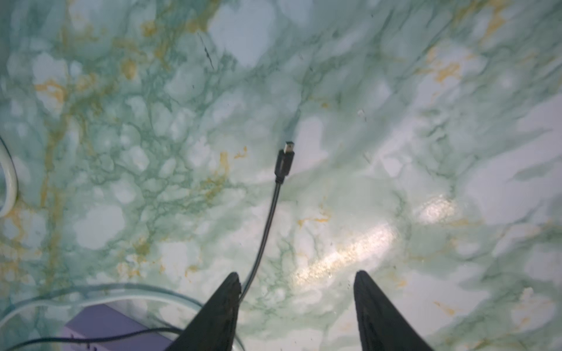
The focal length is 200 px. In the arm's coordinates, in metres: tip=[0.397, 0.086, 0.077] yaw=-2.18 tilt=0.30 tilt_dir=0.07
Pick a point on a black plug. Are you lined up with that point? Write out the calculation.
Black plug: pixel (285, 155)
Going straight down, the gripper lands at: (309, 218)
Offset right in the image ≈ -0.018 m
Offset up in the image ≈ 0.050 m
Image right, in the arm's axes = (cos(yaw), sin(yaw)) = (cos(-2.18), sin(-2.18)) = (-0.572, -0.820)
Image up, in the arm's axes = (-sin(yaw), cos(yaw)) = (0.820, -0.572)
Move = offset right * image right + offset up * image up = -0.018 * (-0.572, -0.820) + 0.050 * (0.820, -0.572) = (0.051, -0.014) m
Goal = tip + move = (0.397, 0.086) + (0.051, -0.014) = (0.448, 0.072) m
Length of the move = sqrt(0.051^2 + (-0.014)^2) = 0.053 m
Lined up (within 0.02 m)? 0.053 >= 0.02, so no
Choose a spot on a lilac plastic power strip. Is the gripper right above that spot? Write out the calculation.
Lilac plastic power strip: pixel (98, 322)
Going straight down, the gripper lands at: (309, 218)
Offset right in the image ≈ -0.229 m
Offset up in the image ≈ -0.132 m
Image right, in the arm's axes = (cos(yaw), sin(yaw)) = (cos(-2.18), sin(-2.18)) = (-0.572, -0.820)
Image up, in the arm's axes = (-sin(yaw), cos(yaw)) = (0.820, -0.572)
Move = offset right * image right + offset up * image up = -0.229 * (-0.572, -0.820) + (-0.132) * (0.820, -0.572) = (0.023, 0.263) m
Goal = tip + move = (0.397, 0.086) + (0.023, 0.263) = (0.420, 0.349) m
Length of the move = sqrt(0.023^2 + 0.263^2) = 0.264 m
Lined up (within 0.02 m)? 0.264 >= 0.02, so no
